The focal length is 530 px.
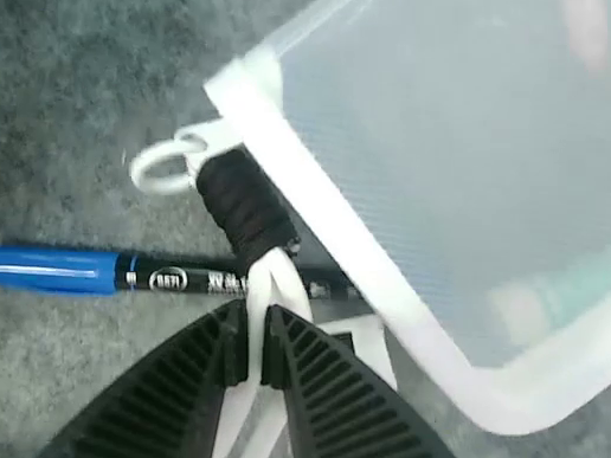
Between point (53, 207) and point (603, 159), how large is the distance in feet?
0.561

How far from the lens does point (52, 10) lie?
151 millimetres

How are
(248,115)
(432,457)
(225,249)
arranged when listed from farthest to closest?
(225,249) → (248,115) → (432,457)

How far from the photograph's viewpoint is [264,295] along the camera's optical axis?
13.8cm

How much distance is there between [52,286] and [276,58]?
0.096 m

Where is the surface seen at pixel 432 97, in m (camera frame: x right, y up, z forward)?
(0.038, 0.039, 0.162)

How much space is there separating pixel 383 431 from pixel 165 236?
0.102 m

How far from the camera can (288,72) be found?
158 mm

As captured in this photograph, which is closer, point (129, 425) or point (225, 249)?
point (129, 425)

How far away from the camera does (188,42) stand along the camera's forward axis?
0.155 m

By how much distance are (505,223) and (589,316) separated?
43mm

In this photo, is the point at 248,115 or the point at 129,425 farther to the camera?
the point at 248,115

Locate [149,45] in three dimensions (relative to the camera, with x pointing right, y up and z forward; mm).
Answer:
(-45, 53, 155)

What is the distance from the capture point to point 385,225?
0.558ft

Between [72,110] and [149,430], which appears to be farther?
[72,110]

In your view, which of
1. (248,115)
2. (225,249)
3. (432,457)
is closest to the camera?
(432,457)

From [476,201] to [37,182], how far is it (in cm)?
13.6

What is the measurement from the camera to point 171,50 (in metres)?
0.155

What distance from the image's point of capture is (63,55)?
6.07 inches

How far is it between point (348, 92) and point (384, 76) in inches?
0.45

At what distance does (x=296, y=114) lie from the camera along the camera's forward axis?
16.1cm

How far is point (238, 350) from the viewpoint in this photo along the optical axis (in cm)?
12.1

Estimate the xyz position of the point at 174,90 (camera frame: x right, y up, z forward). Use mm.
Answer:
(-39, 41, 158)
